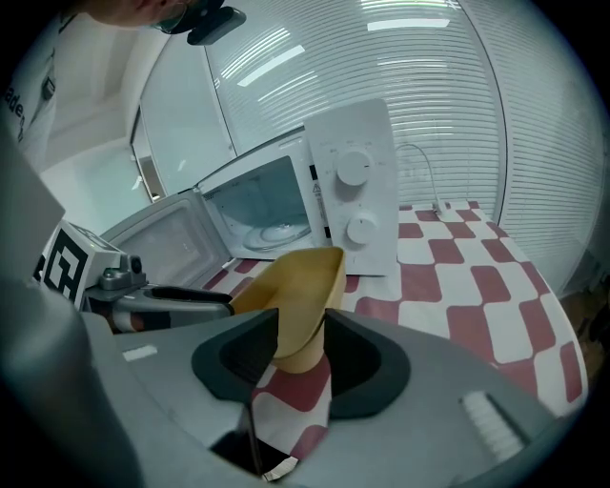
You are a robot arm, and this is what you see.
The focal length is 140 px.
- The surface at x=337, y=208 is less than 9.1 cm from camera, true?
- No.
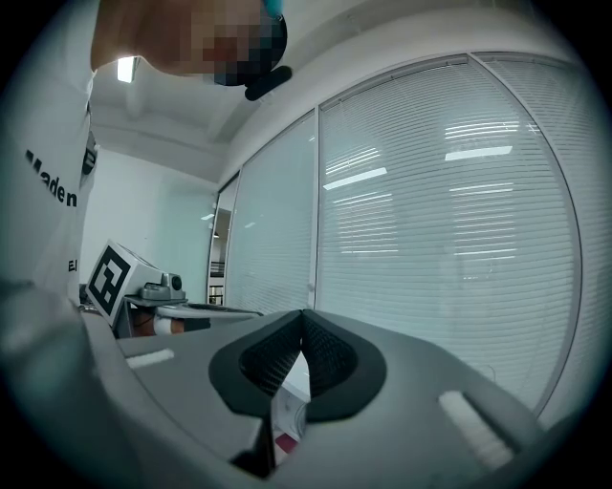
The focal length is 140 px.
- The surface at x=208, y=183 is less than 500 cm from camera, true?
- Yes.
